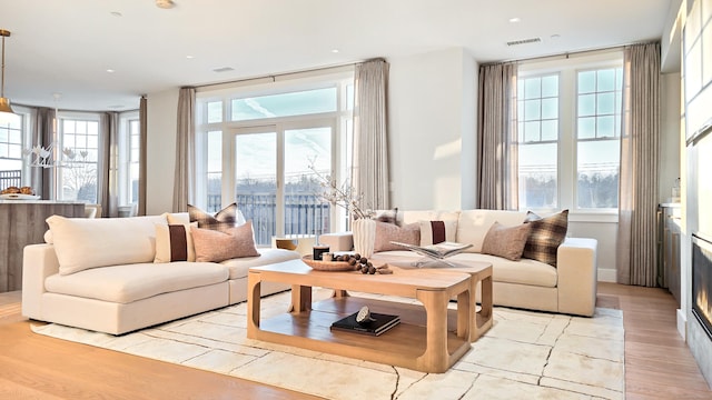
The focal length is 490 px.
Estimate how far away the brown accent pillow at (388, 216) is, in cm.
493.8
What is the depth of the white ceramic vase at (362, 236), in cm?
337.7
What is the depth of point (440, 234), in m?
4.719
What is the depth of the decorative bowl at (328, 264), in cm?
298.3
